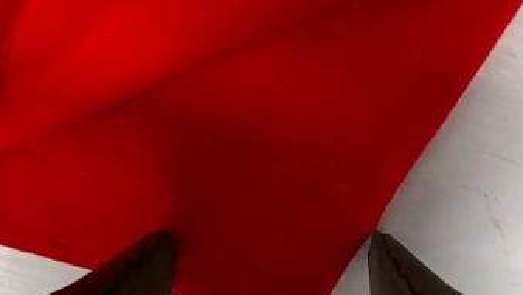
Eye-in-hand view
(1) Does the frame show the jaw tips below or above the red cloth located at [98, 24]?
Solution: The jaw tips appear below the red cloth located at [98, 24] in the frame.
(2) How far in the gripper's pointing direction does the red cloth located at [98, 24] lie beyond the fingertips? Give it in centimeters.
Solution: About 1.7 cm along the axis.
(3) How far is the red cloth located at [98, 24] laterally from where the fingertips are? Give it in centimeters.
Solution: My estimate is 3.3 cm left.
